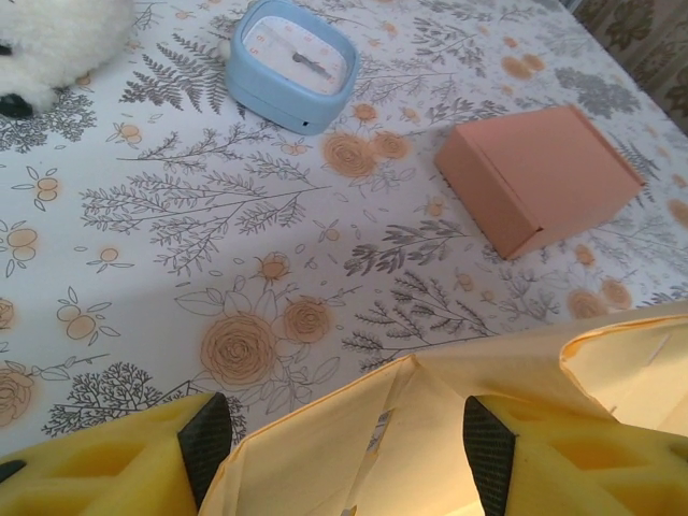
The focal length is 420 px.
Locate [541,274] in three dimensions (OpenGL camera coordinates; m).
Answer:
(0.150, -0.012, -0.324)

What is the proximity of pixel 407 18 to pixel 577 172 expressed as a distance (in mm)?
263

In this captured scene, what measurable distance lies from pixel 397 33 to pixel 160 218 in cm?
32.9

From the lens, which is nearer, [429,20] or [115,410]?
[115,410]

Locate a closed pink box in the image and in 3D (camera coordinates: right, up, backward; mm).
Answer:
(538, 177), at (143, 61, -314)

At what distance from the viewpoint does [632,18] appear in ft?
2.011

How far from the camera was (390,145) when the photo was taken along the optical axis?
34.6 cm

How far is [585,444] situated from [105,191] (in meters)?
0.266

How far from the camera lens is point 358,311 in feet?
0.850

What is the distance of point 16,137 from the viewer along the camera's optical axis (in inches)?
9.73

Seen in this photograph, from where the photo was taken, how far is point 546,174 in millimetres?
320

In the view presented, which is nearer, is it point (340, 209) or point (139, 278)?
point (139, 278)

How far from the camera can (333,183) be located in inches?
12.01

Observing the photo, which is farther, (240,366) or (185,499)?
(240,366)

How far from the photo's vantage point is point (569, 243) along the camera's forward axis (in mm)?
352

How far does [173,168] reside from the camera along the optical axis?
27.0 centimetres

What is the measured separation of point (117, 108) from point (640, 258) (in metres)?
0.440

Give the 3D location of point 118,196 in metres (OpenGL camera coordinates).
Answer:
(-0.137, 0.037, -0.249)
